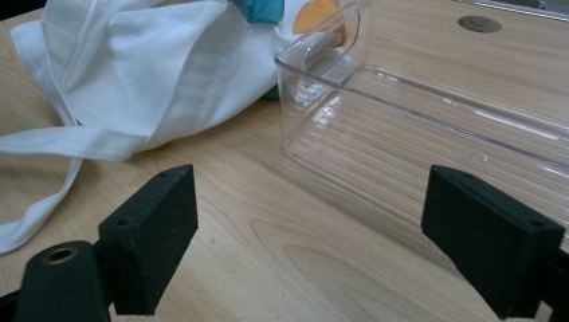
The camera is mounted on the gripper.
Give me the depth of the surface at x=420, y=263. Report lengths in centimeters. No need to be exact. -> 17 centimeters
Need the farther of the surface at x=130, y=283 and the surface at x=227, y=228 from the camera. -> The surface at x=227, y=228
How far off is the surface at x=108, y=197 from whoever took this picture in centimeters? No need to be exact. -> 20 centimeters
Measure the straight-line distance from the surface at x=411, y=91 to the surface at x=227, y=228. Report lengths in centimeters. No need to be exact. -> 21 centimeters
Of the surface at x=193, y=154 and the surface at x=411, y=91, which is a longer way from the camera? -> The surface at x=411, y=91
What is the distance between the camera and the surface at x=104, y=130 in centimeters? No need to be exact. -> 20 centimeters
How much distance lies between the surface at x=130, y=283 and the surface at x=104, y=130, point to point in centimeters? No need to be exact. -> 17 centimeters
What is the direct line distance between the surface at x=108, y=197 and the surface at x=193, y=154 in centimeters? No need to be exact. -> 7 centimeters
